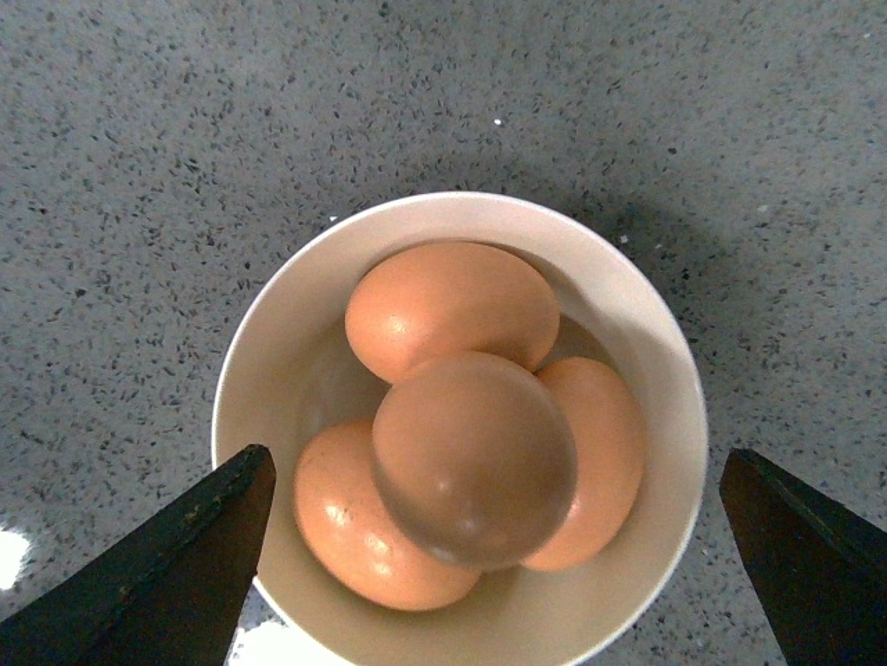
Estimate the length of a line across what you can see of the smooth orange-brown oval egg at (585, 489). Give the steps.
Physical size ≈ 5.1 cm
Edge pixels: (580, 563), (595, 360)
Apparent size = √((595 - 580)² + (563 - 360)²) = 204 px
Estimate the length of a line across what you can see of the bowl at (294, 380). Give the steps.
Physical size ≈ 11.6 cm
Edge pixels: (212, 429), (706, 429)
Apparent size = 706 - 212 = 494 px
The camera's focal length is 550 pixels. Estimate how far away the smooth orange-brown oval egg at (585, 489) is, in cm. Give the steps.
Distance from the camera = focal length · physical size / apparent size = 550 · 5.1 / 204 = 13.8 cm
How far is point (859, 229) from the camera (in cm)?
18.4
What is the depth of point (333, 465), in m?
0.14
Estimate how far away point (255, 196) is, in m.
0.18
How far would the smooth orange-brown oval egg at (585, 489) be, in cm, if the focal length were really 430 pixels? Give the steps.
Distance from the camera = focal length · physical size / apparent size = 430 · 5.1 / 204 = 10.8 cm
